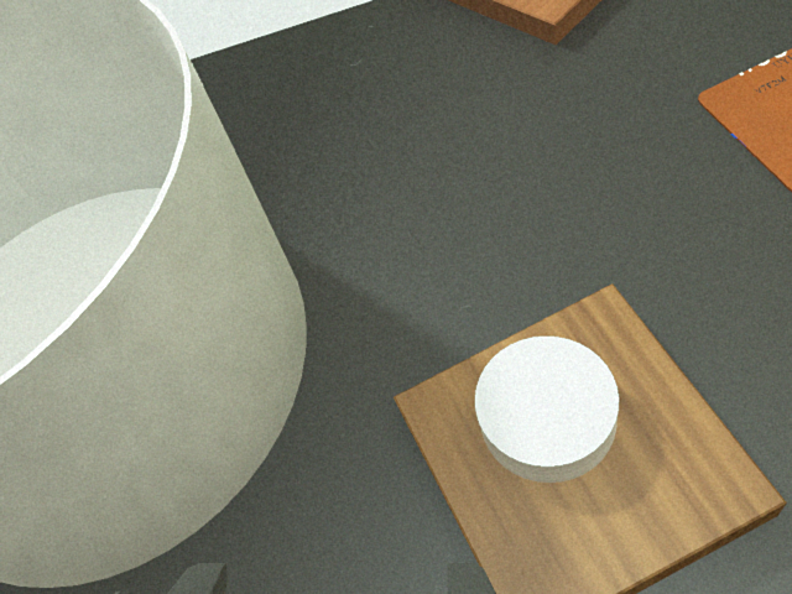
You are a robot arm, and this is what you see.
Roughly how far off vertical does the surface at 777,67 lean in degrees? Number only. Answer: 90
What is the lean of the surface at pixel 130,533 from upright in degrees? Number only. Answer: 3
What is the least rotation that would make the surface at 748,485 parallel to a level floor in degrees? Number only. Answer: 0
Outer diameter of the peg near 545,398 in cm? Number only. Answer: 3
